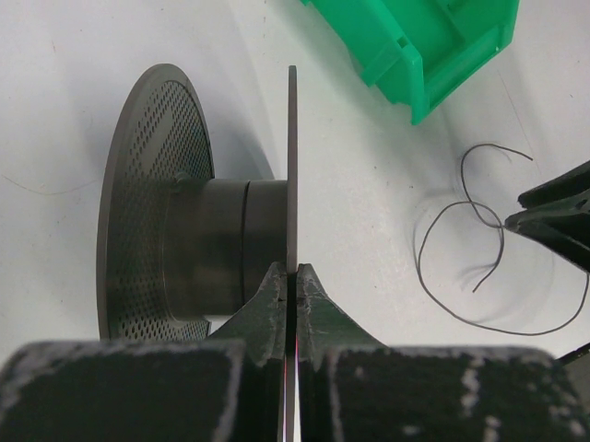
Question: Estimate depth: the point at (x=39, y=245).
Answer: Roughly 304 mm.

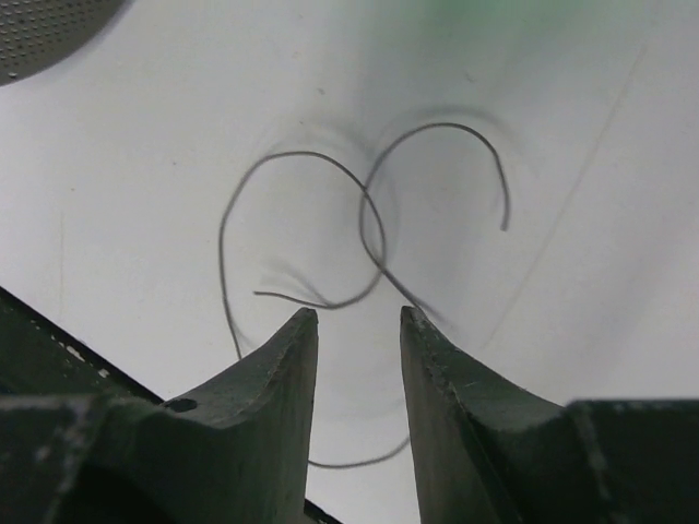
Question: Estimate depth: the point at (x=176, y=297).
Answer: Roughly 279 mm.

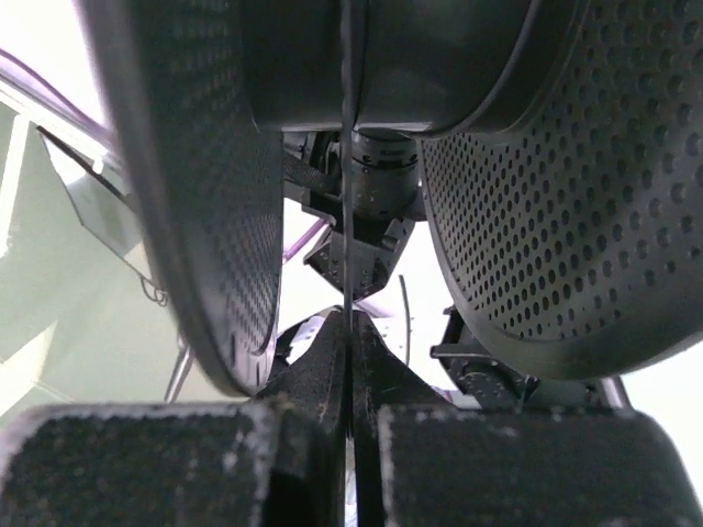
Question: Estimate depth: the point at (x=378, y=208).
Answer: Roughly 316 mm.

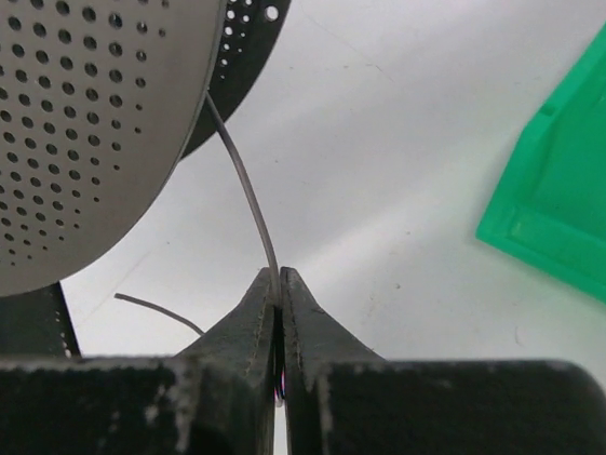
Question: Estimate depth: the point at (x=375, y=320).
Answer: Roughly 288 mm.

